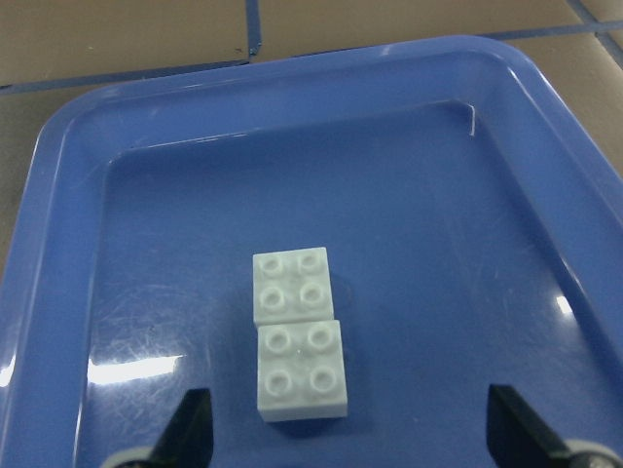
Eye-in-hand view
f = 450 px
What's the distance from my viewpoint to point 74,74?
About 31.4 centimetres from the camera.
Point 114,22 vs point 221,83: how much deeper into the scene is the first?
That's about 9.9 centimetres.
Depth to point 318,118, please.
I'd say 27.2 centimetres.
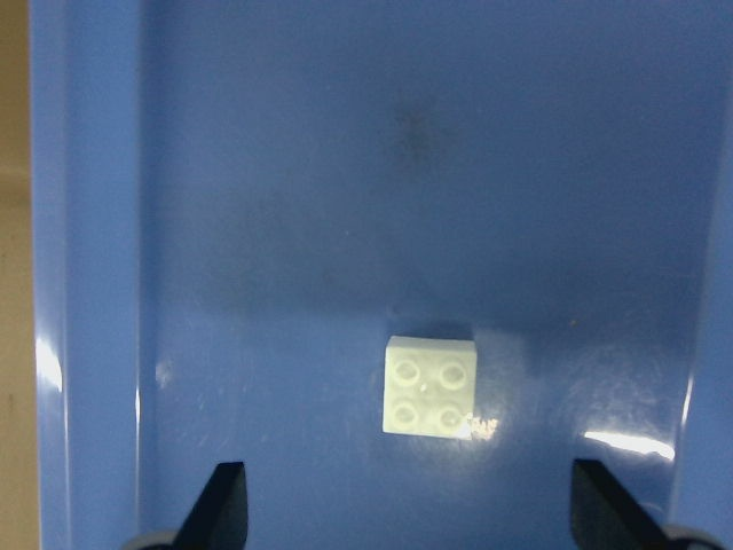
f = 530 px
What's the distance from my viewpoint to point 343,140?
About 20.7 centimetres from the camera.
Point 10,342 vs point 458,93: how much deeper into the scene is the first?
That's about 4.4 centimetres.
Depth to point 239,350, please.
I'd say 22.3 centimetres.
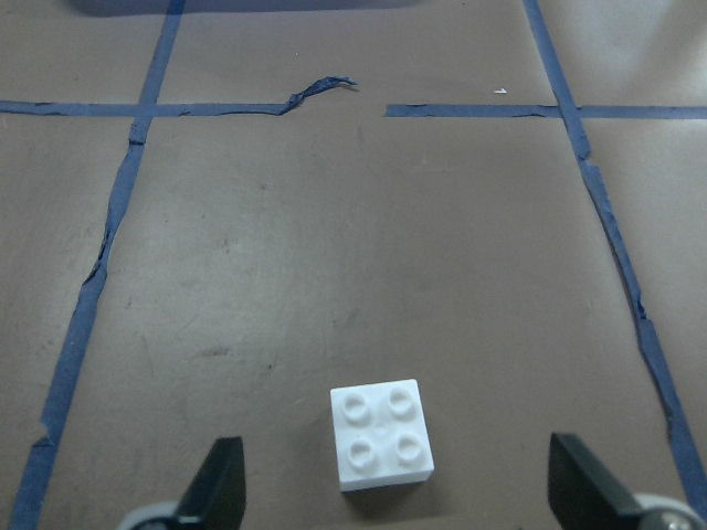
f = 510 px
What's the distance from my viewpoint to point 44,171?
About 26.1 centimetres from the camera.
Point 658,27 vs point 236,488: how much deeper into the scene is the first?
That's about 19.9 centimetres.
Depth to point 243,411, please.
I'd say 19.8 centimetres.
